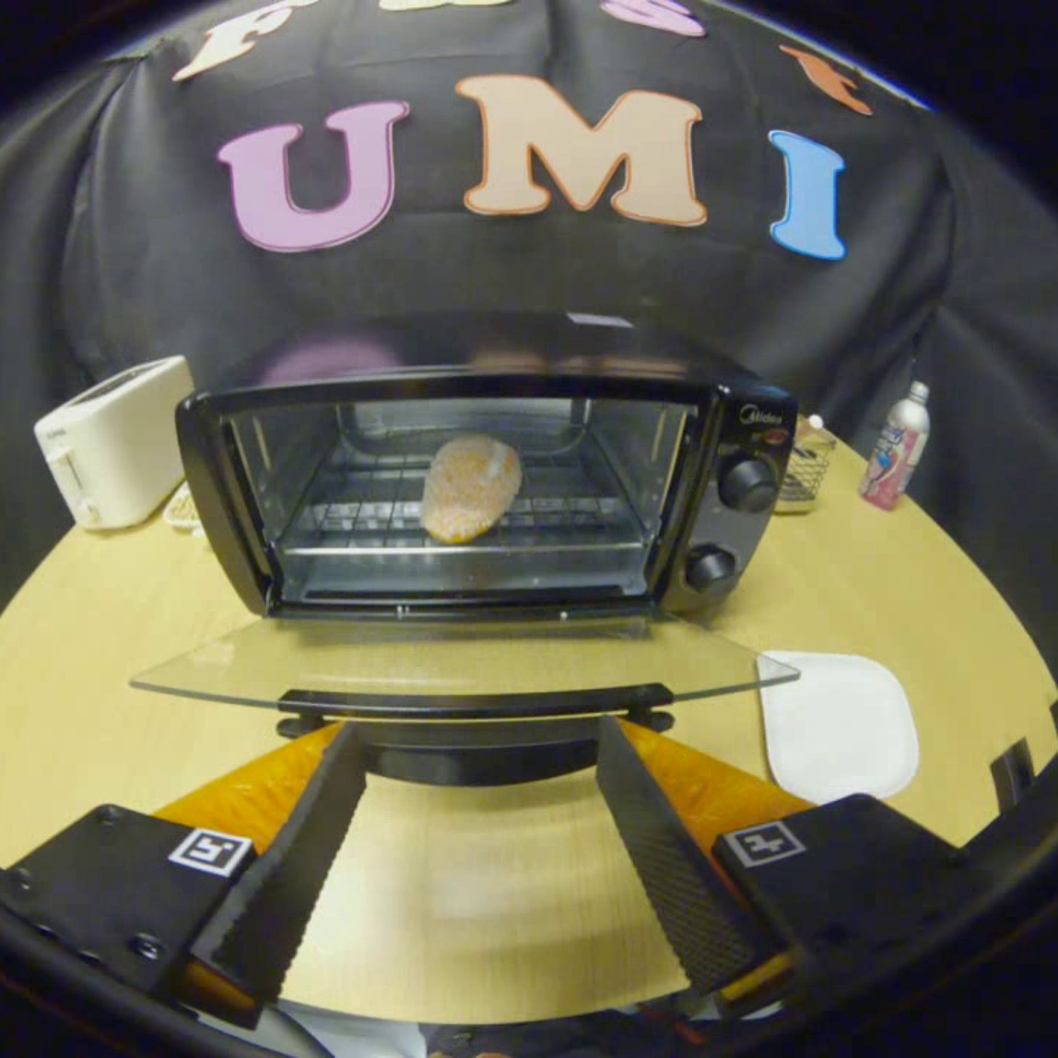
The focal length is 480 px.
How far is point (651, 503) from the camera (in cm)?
27.7
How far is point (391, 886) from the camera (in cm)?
16.9
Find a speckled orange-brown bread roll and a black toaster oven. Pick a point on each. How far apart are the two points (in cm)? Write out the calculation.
Speckled orange-brown bread roll: at (469, 485), depth ≈ 26.9 cm
Black toaster oven: at (711, 485), depth ≈ 24.0 cm
Gap across the image ≈ 13.2 cm
Depth gap = 26.9 - 24.0 = 2.9 cm
Total distance = sqrt(gap across the image^2 + depth gap^2) = sqrt(13.2^2 + 2.9^2) = 13.5 cm
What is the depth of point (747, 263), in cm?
53.2
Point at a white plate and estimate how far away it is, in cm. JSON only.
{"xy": [836, 723], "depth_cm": 23.2}
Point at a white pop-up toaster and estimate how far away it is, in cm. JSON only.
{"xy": [116, 441], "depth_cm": 36.7}
